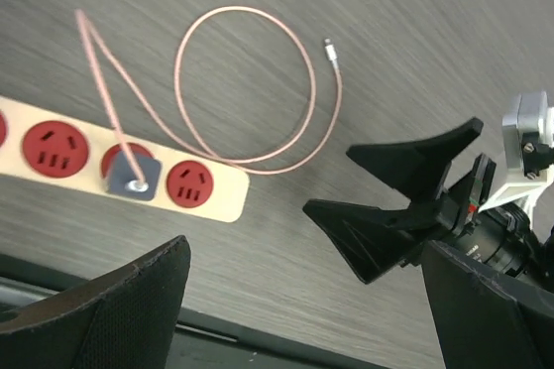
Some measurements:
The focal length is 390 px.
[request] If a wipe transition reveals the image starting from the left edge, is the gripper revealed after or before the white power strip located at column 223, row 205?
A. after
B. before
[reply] A
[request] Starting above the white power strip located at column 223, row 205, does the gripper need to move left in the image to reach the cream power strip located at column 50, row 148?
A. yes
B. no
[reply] A
